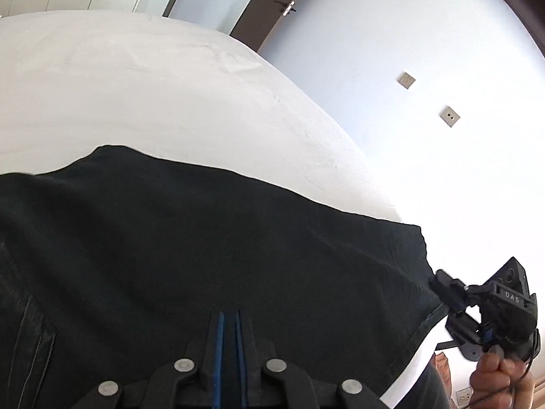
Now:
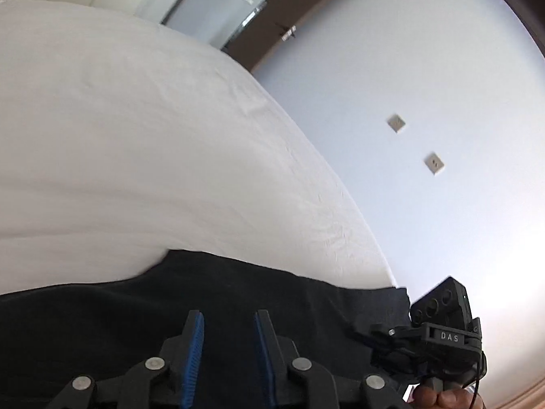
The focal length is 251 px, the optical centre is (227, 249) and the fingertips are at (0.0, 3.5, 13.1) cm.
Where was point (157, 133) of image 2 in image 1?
[130, 86]
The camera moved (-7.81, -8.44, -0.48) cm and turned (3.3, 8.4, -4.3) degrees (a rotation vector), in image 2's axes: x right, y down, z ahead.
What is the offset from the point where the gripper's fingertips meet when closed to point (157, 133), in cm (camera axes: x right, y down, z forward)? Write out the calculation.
In image 1: (130, 86)
Lens distortion: too large to triangulate
Estimated depth ≈ 27.4 cm
Right of the camera ≈ -8.6 cm
Down from the camera ≈ -14.2 cm
From the fingertips = (right, down, depth) - fingertips = (-8.6, -14.2, 27.4) - (0.0, 3.5, 13.1) = (-8.6, -17.7, 14.3) cm
Is that point where the fingertips would close? no
